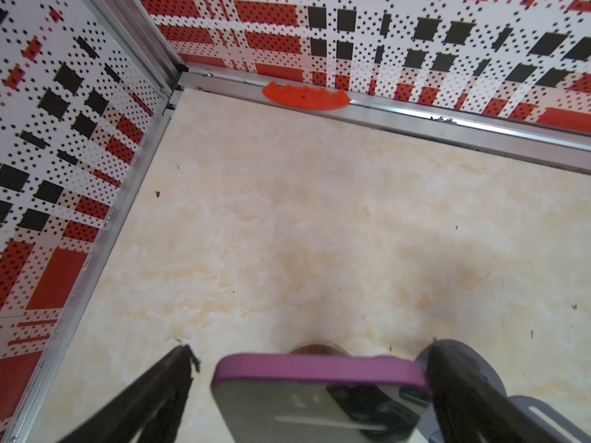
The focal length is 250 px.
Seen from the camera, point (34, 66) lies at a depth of 0.250m.
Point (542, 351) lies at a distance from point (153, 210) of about 0.416m.
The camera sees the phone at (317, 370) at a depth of 0.076m.
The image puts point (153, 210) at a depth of 0.299m.
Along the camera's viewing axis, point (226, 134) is 0.311m out.
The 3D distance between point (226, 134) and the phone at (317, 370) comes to 0.290m.
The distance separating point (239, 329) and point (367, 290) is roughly 0.134m.
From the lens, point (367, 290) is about 0.248m away.
